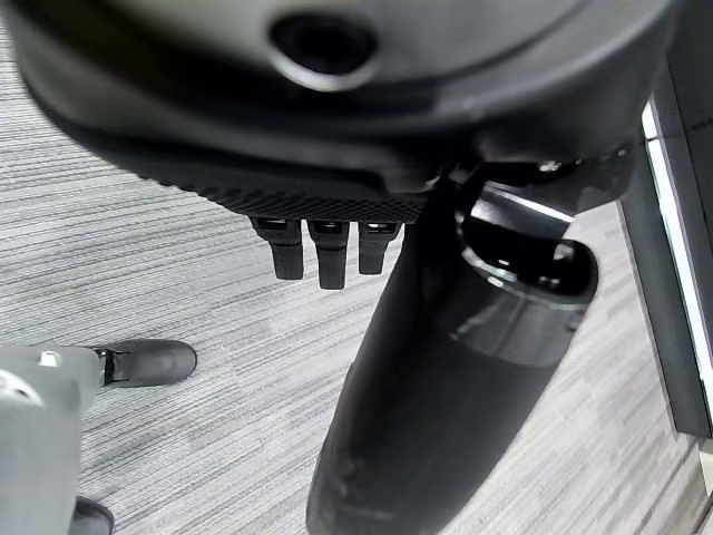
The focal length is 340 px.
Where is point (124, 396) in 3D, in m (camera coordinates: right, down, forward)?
(-0.375, 0.176, 0.507)

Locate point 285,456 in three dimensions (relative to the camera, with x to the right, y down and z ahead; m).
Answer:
(-0.161, 0.326, 0.622)

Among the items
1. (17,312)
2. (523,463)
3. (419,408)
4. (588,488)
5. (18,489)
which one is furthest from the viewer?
(588,488)

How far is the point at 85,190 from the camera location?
49.7 cm

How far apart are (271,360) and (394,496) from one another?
58.6 centimetres

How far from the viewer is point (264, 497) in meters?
0.601

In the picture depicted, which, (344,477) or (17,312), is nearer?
(344,477)

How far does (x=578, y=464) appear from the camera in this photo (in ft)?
3.505

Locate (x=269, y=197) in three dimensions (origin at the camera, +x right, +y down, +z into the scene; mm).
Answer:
(-24, -19, 77)

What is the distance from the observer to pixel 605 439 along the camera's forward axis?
1151 millimetres

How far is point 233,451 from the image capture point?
1.907 feet

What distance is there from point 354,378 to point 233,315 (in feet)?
1.847

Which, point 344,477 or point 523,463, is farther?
point 523,463

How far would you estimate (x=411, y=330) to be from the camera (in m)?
0.063

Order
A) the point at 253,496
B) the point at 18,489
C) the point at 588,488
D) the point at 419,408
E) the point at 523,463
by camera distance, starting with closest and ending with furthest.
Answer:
the point at 419,408
the point at 18,489
the point at 253,496
the point at 523,463
the point at 588,488

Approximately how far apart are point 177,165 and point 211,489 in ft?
2.188

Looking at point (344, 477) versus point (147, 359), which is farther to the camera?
point (147, 359)

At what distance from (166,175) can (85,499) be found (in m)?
0.640

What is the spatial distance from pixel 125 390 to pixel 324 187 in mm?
601

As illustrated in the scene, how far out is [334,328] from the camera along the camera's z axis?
0.680 meters

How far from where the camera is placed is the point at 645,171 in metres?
1.125

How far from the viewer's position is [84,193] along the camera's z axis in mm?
496

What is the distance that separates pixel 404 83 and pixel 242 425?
655 mm
